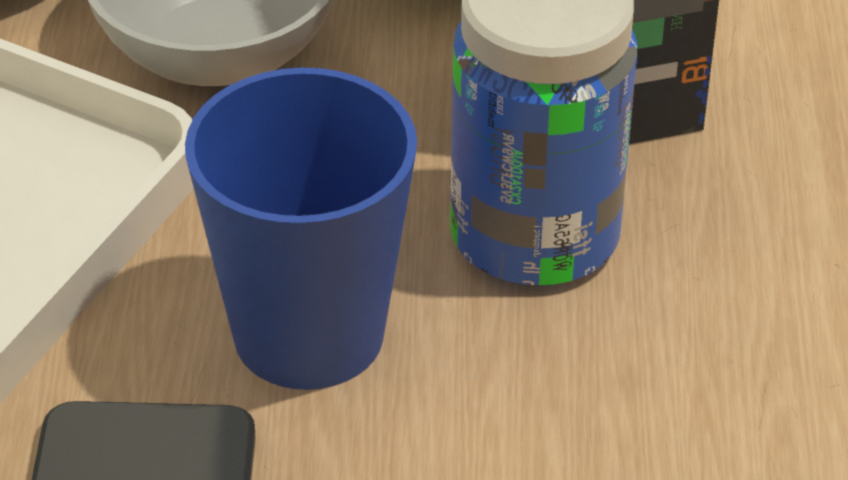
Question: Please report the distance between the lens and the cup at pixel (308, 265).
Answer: Approx. 28.4 in.

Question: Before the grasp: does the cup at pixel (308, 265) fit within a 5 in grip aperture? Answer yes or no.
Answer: Yes.

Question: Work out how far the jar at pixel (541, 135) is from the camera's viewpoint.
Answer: Approx. 29.6 in.

